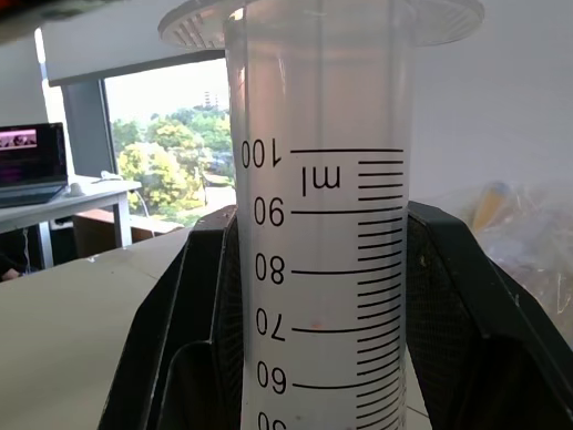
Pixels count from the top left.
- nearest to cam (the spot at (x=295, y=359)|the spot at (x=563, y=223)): The spot at (x=295, y=359)
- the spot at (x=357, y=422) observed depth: 8.2 centimeters
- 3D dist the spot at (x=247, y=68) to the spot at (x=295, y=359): 5.2 centimeters
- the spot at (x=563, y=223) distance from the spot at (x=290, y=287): 42.3 centimeters
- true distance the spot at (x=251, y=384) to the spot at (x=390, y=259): 3.5 centimeters
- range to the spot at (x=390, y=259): 7.8 centimeters
